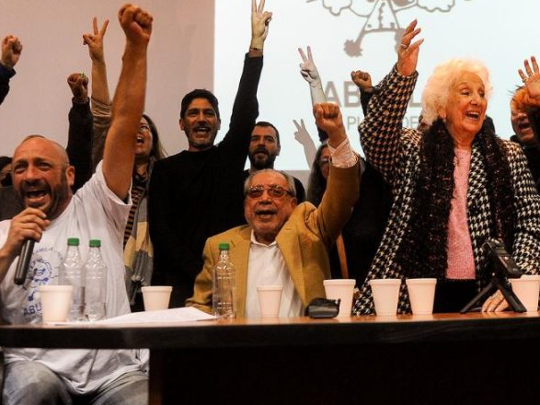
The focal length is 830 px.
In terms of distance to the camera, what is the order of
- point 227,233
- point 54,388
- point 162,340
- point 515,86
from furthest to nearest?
1. point 515,86
2. point 227,233
3. point 54,388
4. point 162,340

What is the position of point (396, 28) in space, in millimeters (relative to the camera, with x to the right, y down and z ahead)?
(707, -974, 4548)

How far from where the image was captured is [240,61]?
4.49m

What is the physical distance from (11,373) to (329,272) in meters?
1.06

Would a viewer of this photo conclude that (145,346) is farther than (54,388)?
No

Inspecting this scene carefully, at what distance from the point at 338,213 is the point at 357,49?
1947 millimetres

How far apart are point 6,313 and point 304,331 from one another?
1348 mm

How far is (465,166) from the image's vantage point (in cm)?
259

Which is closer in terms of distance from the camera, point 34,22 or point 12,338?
point 12,338

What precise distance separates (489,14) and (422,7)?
381 mm

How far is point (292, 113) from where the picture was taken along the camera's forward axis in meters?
4.34

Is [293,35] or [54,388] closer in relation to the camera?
[54,388]

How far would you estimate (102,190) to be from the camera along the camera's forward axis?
2.66 meters

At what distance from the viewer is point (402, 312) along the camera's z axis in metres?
2.43

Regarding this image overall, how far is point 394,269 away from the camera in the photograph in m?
2.44

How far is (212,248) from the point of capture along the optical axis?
294 cm

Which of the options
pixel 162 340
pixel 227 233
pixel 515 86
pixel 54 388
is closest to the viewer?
pixel 162 340

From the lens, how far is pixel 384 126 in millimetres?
2508

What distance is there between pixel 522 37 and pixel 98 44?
2.34 meters

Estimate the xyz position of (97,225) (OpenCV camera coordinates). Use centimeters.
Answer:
(-53, 7, 265)

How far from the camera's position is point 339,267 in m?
3.06

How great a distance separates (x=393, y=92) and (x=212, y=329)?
126cm

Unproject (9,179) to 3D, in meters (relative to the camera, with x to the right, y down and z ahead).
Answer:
(-1.11, -0.10, 3.66)
